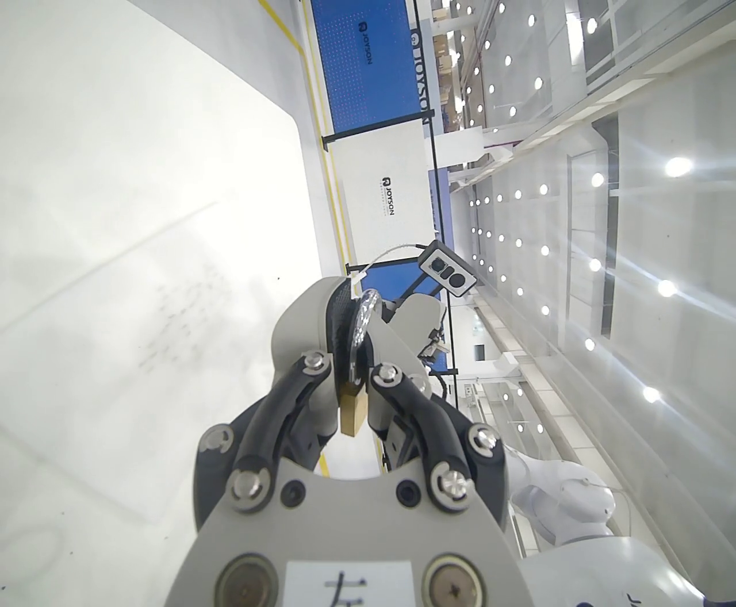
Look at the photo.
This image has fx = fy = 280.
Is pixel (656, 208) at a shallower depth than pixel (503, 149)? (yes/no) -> yes
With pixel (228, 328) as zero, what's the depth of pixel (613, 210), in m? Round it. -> 6.2 m
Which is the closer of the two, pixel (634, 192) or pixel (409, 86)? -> pixel (409, 86)
